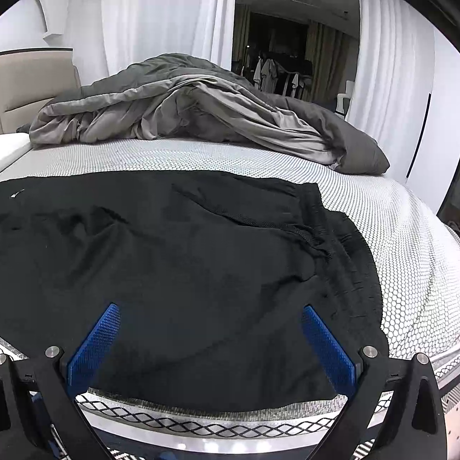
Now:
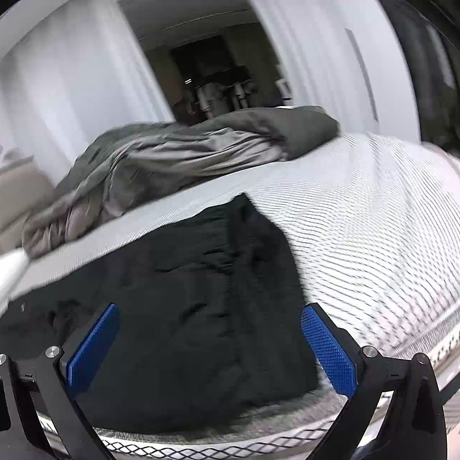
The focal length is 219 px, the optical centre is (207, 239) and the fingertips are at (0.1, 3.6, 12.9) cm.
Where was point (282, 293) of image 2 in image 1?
[367, 295]
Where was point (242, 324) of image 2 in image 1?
[344, 310]
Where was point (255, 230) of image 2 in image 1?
[335, 225]
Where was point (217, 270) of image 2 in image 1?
[304, 248]
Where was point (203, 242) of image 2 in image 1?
[273, 211]
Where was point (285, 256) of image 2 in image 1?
[367, 264]
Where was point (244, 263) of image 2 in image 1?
[334, 253]
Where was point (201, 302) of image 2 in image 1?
[297, 276]
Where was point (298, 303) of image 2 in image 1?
[377, 308]
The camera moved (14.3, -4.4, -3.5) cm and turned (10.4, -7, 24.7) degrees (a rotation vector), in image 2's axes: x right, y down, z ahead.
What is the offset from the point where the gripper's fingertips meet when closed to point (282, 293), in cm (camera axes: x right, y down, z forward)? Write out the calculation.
Same point in image 1: (367, 295)
Lens distortion: too large to triangulate
Depth by eye: about 19.1 cm
Right of the camera: about 7.0 cm
Down from the camera: about 4.9 cm
Offset = (right, down, depth) - fingertips = (7.0, 4.9, 19.1) - (0.1, 3.6, 12.9) = (6.9, 1.3, 6.2) cm
Between the fingers? no
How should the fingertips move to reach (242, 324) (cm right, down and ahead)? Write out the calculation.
Same point in image 1: (344, 310)
Lens distortion: too large to triangulate
Depth by eye: about 18.7 cm
Right of the camera: about 3.3 cm
Down from the camera: about 7.7 cm
Offset = (right, down, depth) - fingertips = (3.3, 7.7, 18.7) - (0.1, 3.6, 12.9) = (3.2, 4.1, 5.8) cm
Between the fingers? no
